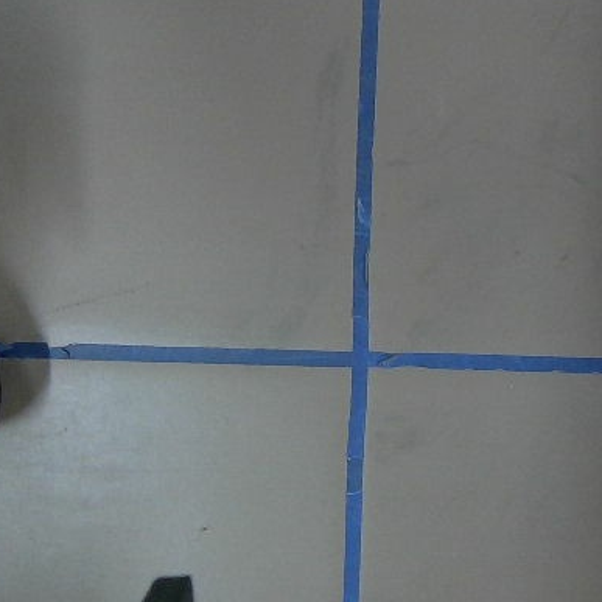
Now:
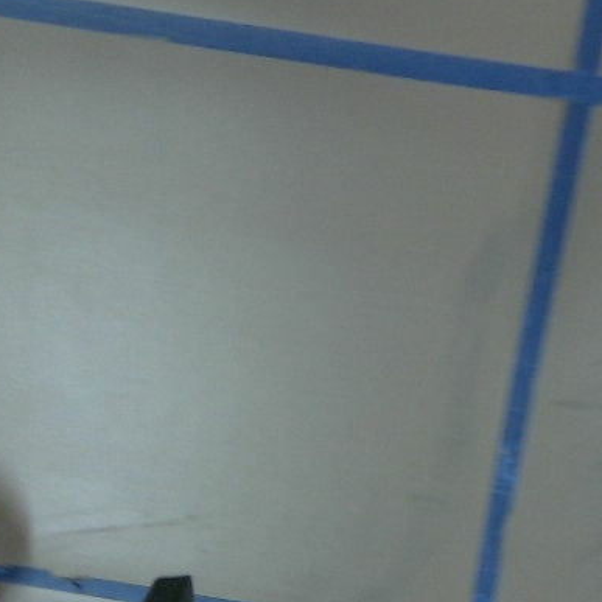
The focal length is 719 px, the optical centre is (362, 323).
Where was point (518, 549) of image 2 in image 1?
[379, 277]
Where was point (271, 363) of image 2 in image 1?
[194, 158]
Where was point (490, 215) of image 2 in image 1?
[324, 41]
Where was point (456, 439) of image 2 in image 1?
[325, 198]
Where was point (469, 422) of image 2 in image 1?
[331, 185]
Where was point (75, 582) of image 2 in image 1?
[66, 350]
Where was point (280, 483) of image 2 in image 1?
[209, 246]
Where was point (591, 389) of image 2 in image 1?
[408, 151]
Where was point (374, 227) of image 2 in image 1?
[252, 57]
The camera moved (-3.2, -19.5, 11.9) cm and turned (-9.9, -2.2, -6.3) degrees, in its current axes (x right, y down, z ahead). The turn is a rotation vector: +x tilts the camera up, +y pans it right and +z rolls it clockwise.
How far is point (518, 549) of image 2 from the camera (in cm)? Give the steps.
Match in image 1: (379, 277)
Lens distortion: small
With the camera's turn undone = (379, 277) rotated by (9.9, 2.2, 6.3) degrees = (420, 153)
Shift in y = 153 - 549 = -396 px
Pixels from centre = 153 - 323 = -170 px
Depth = (focal length · move down - pixels from centre · move ahead) / shift = (719 · (-19.5) - (-170) · 11.9) / (-396) = (-14020.5 - (-2023)) / (-396) = -11997.5 / (-396) = 30.3 cm
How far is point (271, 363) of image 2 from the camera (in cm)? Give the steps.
Match in image 1: (194, 158)
Lens distortion: small
With the camera's turn undone = (194, 158) rotated by (9.9, 2.2, 6.3) degrees = (241, 5)
Shift in y = 5 - 363 = -358 px
Pixels from centre = 5 - 323 = -318 px
Depth = (focal length · move down - pixels from centre · move ahead) / shift = (719 · (-19.5) - (-318) · 11.9) / (-358) = (-14020.5 - (-3784.2)) / (-358) = -10236.3 / (-358) = 28.6 cm
